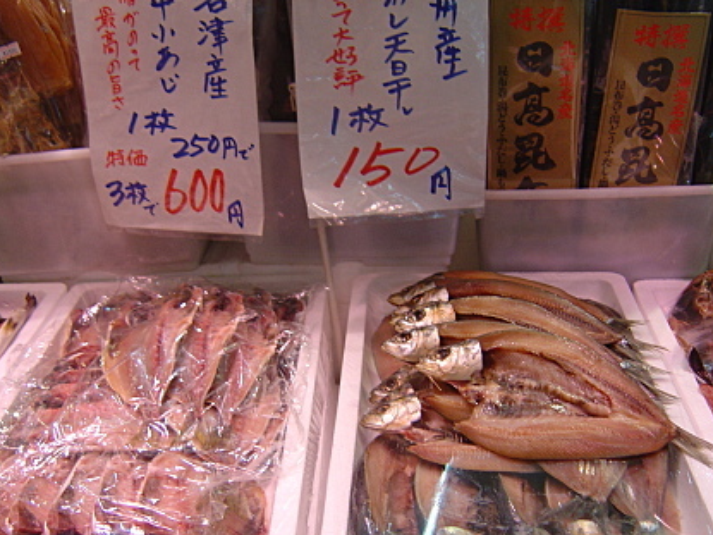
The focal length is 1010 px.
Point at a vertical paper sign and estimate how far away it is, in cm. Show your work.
Location: (650, 98)
Opposite edges: (626, 186), (669, 12)
Apparent size = sqrt((669 - 626)^2 + (186 - 12)^2) = 179 px
Physical size ≈ 16.5 cm
Distance from the camera = focal length * physical size / apparent size = 1010 * 16.5 / 179 = 93.1 cm
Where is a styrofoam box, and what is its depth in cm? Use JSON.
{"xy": [605, 231], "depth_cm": 101.8}
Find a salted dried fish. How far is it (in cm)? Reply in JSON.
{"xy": [387, 506], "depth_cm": 84.5}
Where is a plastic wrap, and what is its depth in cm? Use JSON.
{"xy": [141, 439], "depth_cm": 90.8}
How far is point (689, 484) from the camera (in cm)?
83.7
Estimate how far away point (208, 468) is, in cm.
88.4
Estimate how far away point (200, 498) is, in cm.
85.8
